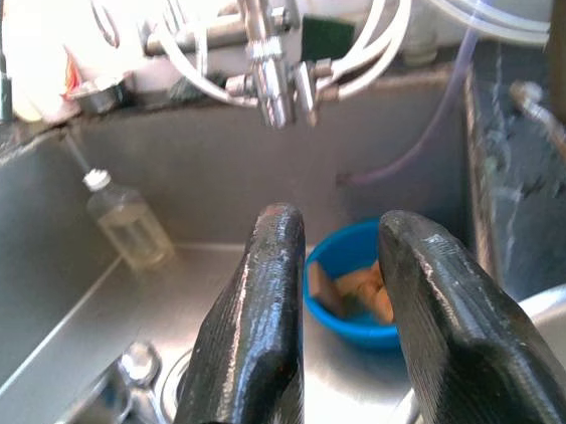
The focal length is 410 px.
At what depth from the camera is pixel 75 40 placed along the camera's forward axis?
0.56m

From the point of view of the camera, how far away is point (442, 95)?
0.35 meters

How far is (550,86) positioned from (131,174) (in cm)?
53.1

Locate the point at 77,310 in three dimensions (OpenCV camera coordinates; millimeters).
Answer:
(-291, 140, 580)

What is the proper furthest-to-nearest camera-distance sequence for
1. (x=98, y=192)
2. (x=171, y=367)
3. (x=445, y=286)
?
(x=98, y=192)
(x=171, y=367)
(x=445, y=286)

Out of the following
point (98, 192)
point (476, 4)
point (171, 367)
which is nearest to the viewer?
point (476, 4)

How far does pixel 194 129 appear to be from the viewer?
490 millimetres

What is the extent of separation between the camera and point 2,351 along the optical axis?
50.0 cm

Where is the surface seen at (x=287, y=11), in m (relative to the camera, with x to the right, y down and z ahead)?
(0.004, -0.203, 0.397)

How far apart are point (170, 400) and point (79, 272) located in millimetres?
259

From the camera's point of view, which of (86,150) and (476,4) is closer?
(476,4)

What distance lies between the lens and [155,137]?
52.0 centimetres

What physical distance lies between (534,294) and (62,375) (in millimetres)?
531

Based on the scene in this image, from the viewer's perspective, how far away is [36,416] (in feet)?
1.51

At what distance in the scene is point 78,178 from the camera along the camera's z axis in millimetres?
588

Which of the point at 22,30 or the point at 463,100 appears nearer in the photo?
the point at 463,100

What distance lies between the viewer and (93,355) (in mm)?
512

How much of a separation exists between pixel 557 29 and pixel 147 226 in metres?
0.53

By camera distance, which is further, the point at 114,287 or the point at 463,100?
the point at 114,287

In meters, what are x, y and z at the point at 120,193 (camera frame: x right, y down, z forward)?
(-0.224, -0.026, 0.556)

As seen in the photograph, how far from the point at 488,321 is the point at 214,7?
0.49 m

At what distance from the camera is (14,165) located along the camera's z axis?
51.1cm

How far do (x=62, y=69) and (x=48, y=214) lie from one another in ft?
0.66
